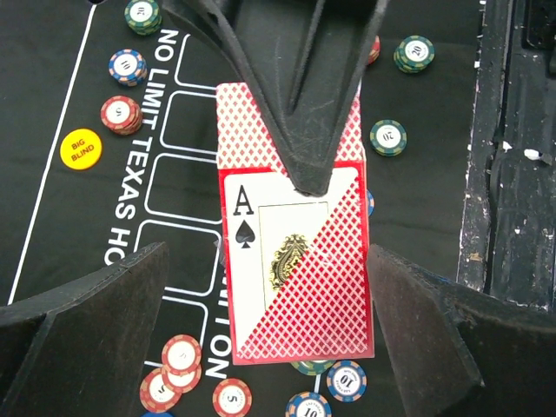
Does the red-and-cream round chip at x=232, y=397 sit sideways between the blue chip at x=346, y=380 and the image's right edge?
no

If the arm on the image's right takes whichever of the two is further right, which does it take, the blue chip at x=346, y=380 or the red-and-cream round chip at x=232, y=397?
the blue chip

